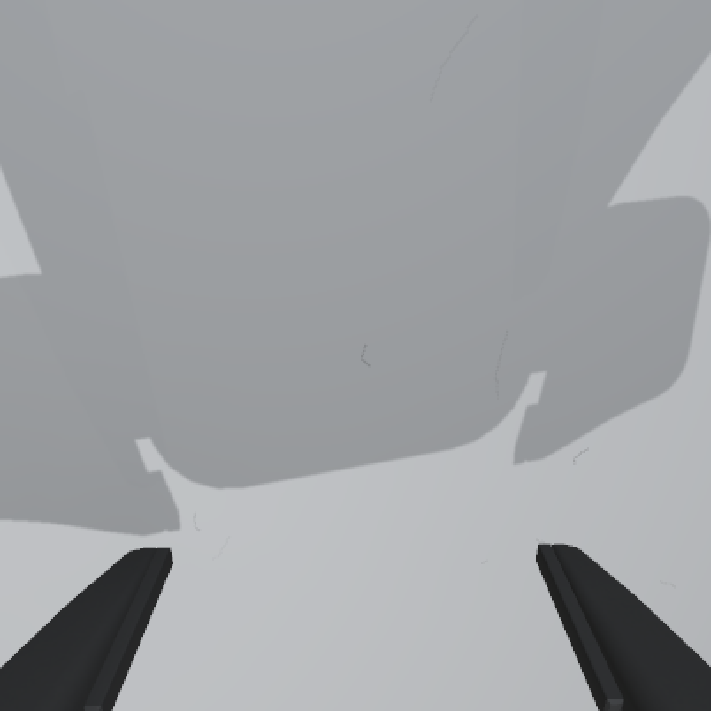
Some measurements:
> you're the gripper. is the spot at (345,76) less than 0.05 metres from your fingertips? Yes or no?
No
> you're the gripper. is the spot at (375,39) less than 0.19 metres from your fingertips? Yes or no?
Yes
